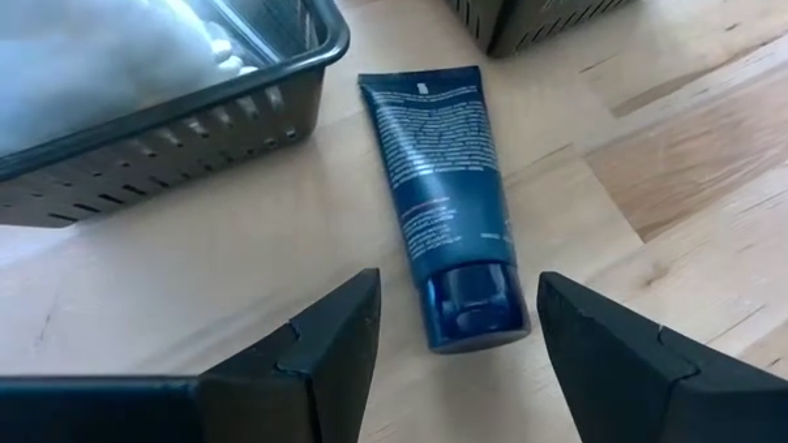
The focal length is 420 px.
Does the black slotted plastic basket seen at (71, 179) appear to the left or to the right of the blue tube in the frame? Answer: left
Versus the black slotted plastic basket seen at (71, 179), is the blue tube closer or farther in camera depth? Answer: farther
